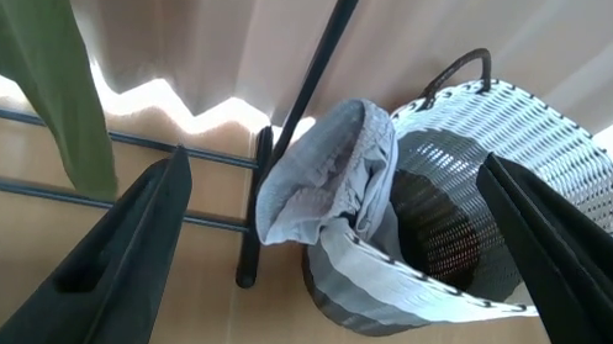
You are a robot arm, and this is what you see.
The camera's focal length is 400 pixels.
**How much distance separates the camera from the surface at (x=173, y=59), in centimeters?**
87.8 centimeters

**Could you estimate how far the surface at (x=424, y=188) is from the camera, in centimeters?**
94.2 centimeters

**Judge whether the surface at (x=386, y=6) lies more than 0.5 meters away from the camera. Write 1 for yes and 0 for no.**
1

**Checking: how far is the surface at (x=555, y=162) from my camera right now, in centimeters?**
74.7 centimeters

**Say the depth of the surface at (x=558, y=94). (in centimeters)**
85.9 centimeters

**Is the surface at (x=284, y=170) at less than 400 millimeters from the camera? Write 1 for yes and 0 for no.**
0

